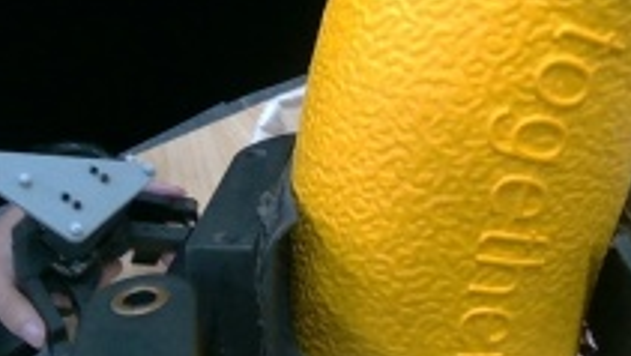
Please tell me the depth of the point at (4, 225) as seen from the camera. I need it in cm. 40.7 cm
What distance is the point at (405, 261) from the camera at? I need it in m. 0.073 m
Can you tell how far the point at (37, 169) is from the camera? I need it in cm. 34.3 cm
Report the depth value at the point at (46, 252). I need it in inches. 14.5 in
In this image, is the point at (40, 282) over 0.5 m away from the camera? no
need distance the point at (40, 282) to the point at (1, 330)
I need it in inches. 8.2 in
